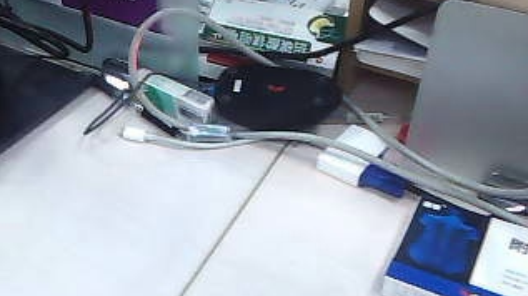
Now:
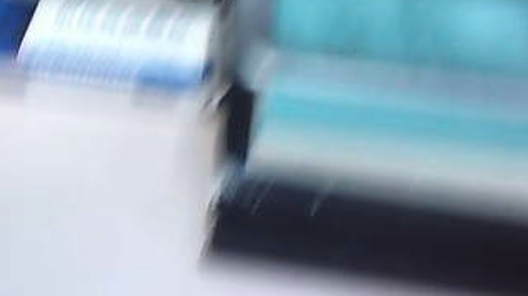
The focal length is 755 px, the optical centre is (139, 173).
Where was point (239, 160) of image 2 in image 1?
out of view
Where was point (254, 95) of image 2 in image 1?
out of view
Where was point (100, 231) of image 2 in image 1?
out of view
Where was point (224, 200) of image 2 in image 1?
out of view
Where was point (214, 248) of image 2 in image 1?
out of view
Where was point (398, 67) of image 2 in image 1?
out of view
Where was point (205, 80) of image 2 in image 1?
out of view
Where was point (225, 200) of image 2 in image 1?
out of view
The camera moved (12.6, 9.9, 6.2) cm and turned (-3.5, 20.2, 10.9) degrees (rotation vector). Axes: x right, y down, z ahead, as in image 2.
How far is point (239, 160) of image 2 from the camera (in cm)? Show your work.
Match in image 1: out of view, so can't triangulate
Estimated depth ≈ 41.3 cm
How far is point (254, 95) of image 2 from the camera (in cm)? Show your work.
Match in image 1: out of view, so can't triangulate
Estimated depth ≈ 40.4 cm
